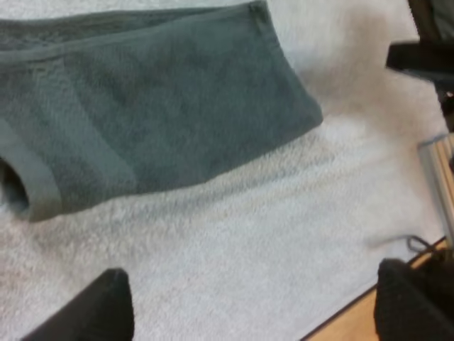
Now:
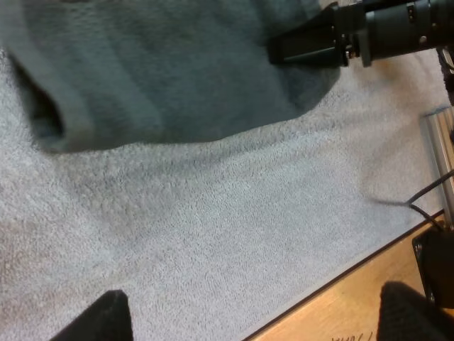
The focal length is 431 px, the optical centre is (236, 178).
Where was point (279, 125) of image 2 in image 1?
[279, 160]
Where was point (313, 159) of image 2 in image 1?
[314, 193]
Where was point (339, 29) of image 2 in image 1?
moved
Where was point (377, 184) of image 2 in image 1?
[379, 214]
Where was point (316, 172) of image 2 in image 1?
[317, 205]
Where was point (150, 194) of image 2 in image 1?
[154, 235]
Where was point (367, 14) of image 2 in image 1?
moved
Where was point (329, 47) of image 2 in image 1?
moved
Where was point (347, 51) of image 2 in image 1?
moved
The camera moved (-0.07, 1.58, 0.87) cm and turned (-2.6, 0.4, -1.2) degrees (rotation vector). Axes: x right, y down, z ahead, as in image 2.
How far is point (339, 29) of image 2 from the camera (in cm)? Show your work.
Same point in image 1: it moved, so can't triangulate
Depth by eye ≈ 35.9 cm
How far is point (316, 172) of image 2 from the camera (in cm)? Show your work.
Same point in image 1: (317, 205)
Lens distortion: small
Corrected for the turn = (317, 205) rotated by (2.6, -0.4, 1.2) degrees = (313, 187)
Parallax in y = 187 − 172 = 15 px
Pixels from centre = 187 − 178 = 9 px
Depth = (focal length × move down − pixels from centre × move ahead) ÷ parallax = (431 × 1.58 − 9 × 0.87) ÷ 15 = (680.98 − 7.83) ÷ 15 = 673.15 ÷ 15 = 44.9 cm
